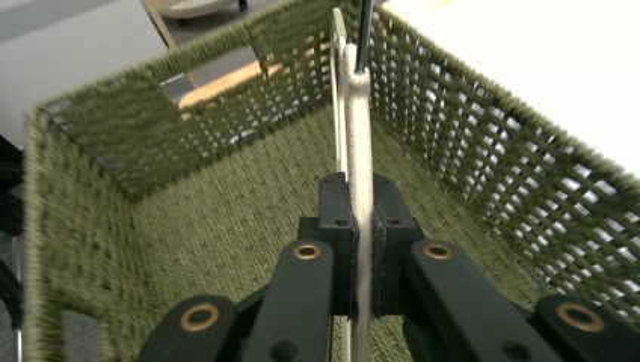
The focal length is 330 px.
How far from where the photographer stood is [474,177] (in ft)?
0.767

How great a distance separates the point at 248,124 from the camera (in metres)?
0.330

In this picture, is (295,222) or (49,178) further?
(295,222)

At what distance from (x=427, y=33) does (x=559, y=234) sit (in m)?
0.309

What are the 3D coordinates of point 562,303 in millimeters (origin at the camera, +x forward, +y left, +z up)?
(59, -44, -22)

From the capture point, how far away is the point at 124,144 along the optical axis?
0.907 feet

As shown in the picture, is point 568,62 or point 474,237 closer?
point 474,237

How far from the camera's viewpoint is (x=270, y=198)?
29.7 cm

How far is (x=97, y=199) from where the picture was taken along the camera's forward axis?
0.247 meters

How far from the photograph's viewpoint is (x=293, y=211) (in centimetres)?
28.6

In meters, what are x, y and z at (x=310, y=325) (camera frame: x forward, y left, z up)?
(0.052, 0.002, -0.023)

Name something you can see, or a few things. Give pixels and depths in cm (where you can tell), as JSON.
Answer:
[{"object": "hanger", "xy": [358, 113]}, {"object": "basket floor", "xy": [227, 219], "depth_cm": 29.1}]

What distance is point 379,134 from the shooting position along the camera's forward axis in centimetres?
31.8

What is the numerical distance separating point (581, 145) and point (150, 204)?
1.081ft

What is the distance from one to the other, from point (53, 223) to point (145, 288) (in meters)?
0.096

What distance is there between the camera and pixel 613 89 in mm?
322

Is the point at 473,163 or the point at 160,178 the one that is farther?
the point at 160,178

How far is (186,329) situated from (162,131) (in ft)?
0.881
